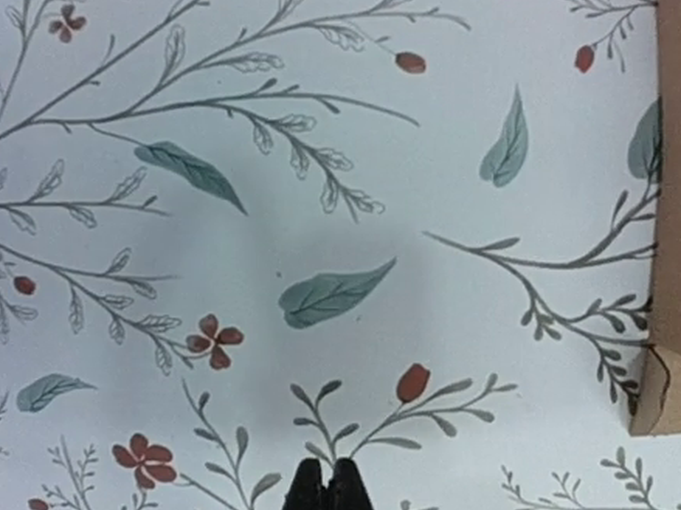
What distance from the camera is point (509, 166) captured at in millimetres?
132

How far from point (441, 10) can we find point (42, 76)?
4.61 inches

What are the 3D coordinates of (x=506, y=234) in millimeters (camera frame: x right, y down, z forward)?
(43, -5, 134)

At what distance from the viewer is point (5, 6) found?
132 mm

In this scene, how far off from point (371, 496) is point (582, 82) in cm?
13.0

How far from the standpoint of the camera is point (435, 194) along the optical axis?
0.133 metres

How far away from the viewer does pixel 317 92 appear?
0.132 meters

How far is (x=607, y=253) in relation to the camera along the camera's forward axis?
133 millimetres

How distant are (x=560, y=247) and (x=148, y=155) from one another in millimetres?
114

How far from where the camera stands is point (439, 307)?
0.447ft

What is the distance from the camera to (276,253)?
13.6 cm

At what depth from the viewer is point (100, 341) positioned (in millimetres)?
141

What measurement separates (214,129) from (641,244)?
122 millimetres

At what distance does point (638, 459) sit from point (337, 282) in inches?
4.29

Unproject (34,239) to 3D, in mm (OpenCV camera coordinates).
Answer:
(-90, -3, 139)

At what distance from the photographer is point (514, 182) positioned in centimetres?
13.2

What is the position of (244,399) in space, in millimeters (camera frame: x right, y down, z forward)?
(-26, 40, 141)
